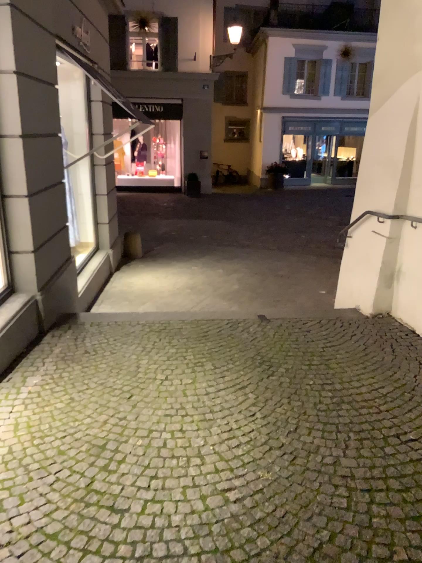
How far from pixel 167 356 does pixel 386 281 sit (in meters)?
1.98

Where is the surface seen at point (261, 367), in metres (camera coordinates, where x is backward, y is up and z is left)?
(-3.05, -0.60, -0.34)

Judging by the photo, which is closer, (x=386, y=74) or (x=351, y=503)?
(x=351, y=503)

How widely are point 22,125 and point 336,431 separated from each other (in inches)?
111

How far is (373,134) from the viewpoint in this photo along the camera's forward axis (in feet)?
13.1

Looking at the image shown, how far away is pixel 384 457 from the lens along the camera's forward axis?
2109 millimetres

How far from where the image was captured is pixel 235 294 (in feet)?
15.0

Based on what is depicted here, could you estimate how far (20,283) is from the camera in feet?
11.2

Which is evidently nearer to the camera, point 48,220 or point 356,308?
point 48,220

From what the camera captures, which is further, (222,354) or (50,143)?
(50,143)

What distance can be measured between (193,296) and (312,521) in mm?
2891

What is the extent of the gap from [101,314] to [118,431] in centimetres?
185

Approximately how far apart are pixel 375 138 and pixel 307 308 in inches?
62.2

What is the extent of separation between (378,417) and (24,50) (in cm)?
328

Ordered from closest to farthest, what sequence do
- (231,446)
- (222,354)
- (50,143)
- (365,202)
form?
(231,446) < (222,354) < (50,143) < (365,202)

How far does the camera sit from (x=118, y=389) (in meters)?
2.69

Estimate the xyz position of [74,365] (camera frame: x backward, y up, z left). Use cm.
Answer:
(-300, -58, 87)

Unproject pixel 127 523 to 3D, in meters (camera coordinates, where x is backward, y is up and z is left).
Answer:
(-1.67, -0.89, 0.30)

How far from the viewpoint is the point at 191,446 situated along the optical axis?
2158mm

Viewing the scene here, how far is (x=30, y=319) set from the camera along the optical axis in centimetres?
324

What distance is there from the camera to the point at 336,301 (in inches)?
175

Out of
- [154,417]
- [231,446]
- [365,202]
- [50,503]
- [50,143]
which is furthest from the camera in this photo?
[365,202]

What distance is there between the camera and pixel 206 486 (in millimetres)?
1890
